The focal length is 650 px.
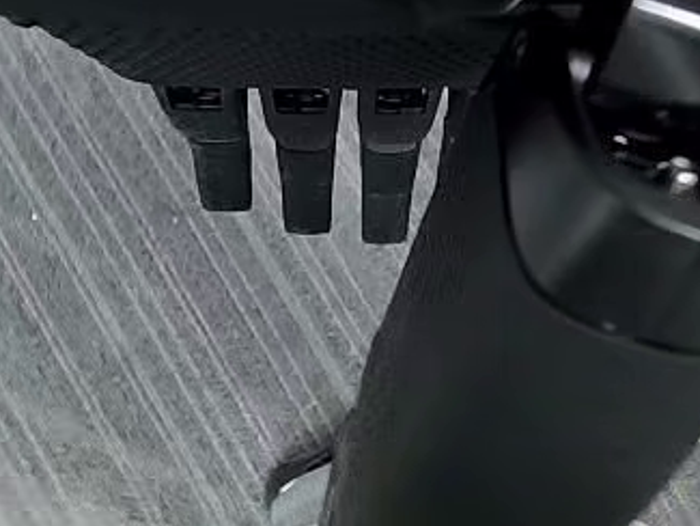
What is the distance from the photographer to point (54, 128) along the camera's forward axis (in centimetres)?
59.0

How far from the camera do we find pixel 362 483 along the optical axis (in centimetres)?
8.8

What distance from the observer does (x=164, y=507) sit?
56.9cm

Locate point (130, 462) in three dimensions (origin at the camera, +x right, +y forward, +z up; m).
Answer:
(-0.187, 0.570, -0.169)

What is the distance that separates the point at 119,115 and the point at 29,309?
0.189 m

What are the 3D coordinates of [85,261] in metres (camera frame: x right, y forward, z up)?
(-0.235, 0.584, 0.002)

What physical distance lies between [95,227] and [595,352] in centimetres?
58.6

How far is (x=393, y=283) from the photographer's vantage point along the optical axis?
61.3 centimetres

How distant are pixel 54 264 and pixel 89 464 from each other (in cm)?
17.4

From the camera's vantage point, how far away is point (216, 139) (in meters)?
0.128

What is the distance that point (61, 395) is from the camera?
1.871ft

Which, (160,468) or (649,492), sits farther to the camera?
(160,468)

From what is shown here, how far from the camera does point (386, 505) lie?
0.276 feet

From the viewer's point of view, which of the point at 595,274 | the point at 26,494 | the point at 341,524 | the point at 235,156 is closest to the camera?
the point at 595,274

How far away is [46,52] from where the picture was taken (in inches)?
23.34

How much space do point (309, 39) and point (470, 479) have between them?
5.2 centimetres

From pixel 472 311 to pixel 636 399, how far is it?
17 millimetres

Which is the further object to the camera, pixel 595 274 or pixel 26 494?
pixel 26 494

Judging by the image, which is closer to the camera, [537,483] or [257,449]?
[537,483]

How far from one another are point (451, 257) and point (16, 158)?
612 mm

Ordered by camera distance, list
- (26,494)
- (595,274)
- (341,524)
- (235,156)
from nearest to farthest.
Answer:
(595,274) < (341,524) < (235,156) < (26,494)

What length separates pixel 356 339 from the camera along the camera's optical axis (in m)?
0.603

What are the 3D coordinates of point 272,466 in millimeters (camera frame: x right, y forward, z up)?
(-67, 581, -176)
